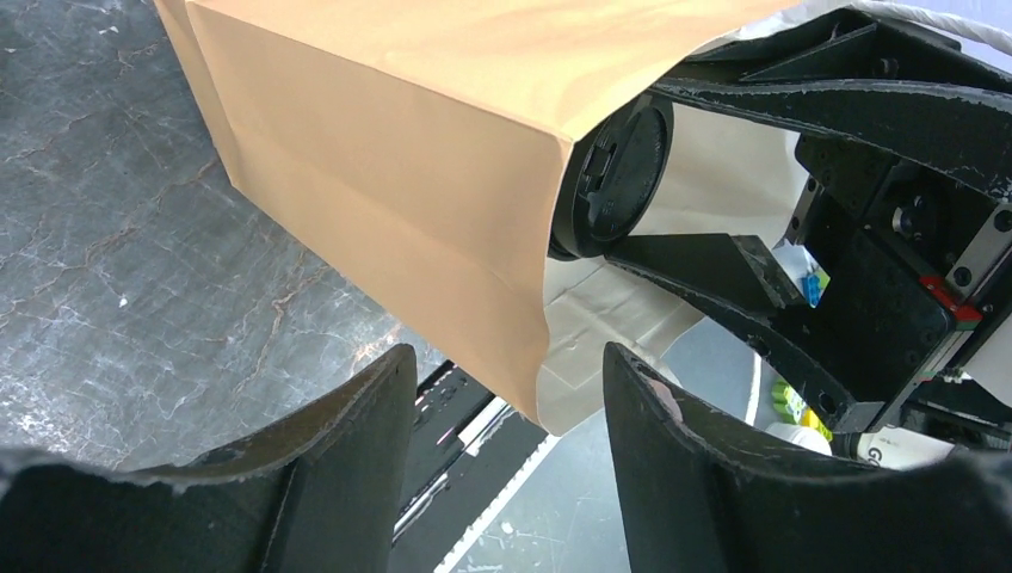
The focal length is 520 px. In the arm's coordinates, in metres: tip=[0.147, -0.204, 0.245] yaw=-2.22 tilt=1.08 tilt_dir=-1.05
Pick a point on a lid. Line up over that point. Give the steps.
Lid: pixel (614, 167)
Spot straight below the gripper: (297, 336)
Gap right in the picture ≈ 0.067 m
Gap up in the picture ≈ 0.071 m
Picture right, in the arm's axes = (cos(yaw), sin(yaw)) = (cos(-2.22), sin(-2.22)) = (-0.605, -0.797)
Picture up, in the arm's axes = (-sin(yaw), cos(yaw)) = (0.797, -0.605)
Move = gap right × picture right + gap up × picture up = 0.067 × (-0.605, -0.797) + 0.071 × (0.797, -0.605) = (0.016, -0.096) m
New position = tip + move = (0.147, -0.204) + (0.016, -0.096) = (0.163, -0.300) m
Distance to move = √(0.016² + (-0.096)²) = 0.097 m
Lined up before moving (within 0.02 m)? 0.097 ≥ 0.02, so no
